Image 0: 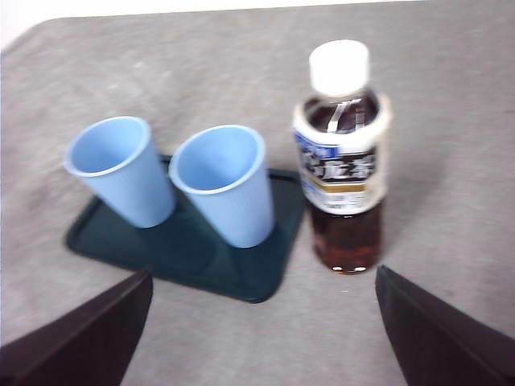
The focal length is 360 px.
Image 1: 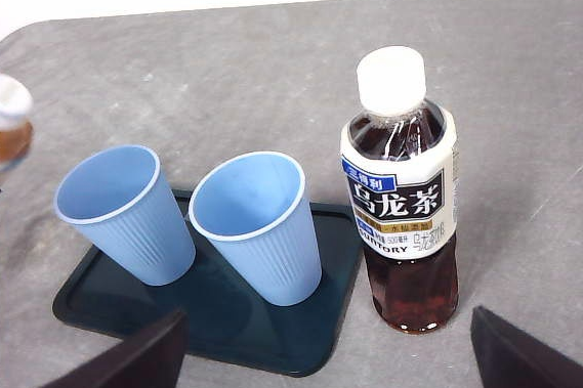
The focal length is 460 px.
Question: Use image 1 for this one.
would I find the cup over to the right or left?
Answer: left

